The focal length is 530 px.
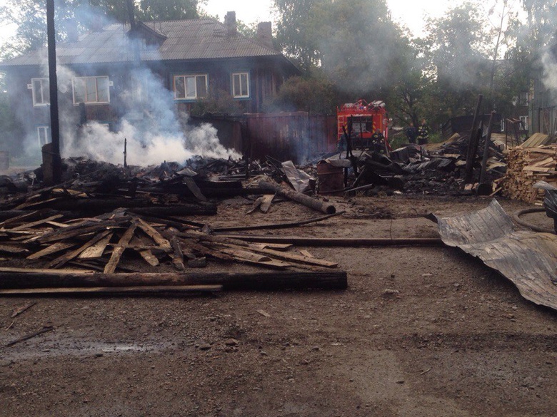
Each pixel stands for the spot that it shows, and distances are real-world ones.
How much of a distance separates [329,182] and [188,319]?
9554mm

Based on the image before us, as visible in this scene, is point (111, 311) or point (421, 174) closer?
point (111, 311)

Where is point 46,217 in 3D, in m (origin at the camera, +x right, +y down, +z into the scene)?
(-3.99, 0.16, 9.05)

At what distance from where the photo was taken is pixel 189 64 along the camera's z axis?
1245 inches

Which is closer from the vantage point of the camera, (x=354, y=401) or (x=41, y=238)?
(x=354, y=401)

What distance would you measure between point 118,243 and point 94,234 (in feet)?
1.69

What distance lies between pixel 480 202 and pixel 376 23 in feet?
78.2

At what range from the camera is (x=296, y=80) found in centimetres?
3206

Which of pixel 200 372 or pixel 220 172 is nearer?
pixel 200 372

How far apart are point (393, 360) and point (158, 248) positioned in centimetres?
373

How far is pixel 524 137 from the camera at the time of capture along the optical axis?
2488cm

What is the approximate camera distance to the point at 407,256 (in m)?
7.09

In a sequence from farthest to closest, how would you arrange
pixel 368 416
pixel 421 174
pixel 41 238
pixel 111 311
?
pixel 421 174 > pixel 41 238 > pixel 111 311 > pixel 368 416

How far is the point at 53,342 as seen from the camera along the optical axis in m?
4.42

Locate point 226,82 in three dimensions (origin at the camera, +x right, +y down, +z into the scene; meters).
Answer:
(-3.11, -7.59, 31.59)

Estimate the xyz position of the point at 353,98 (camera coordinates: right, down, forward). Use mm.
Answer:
(4758, -7012, 33531)

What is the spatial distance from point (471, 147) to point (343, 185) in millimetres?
3560

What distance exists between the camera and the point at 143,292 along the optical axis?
5.40m

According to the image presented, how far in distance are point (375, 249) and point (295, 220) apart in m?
2.76

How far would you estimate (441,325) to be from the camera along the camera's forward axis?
4648 mm

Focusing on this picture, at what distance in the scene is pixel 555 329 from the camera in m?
4.43

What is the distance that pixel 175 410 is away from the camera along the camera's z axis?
3297mm

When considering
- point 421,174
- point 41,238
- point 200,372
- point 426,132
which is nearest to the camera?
point 200,372
